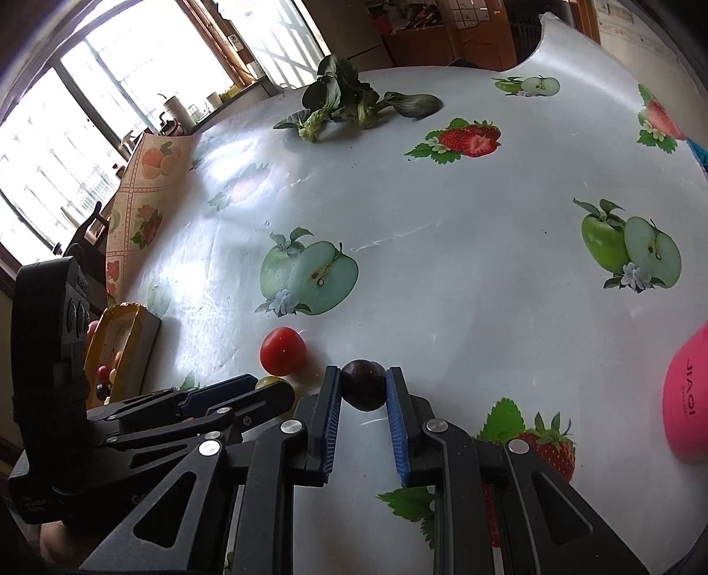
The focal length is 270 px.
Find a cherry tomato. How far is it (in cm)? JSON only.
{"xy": [283, 352], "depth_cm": 16.4}
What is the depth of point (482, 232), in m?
0.165
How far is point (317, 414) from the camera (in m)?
0.088
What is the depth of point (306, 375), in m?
0.171
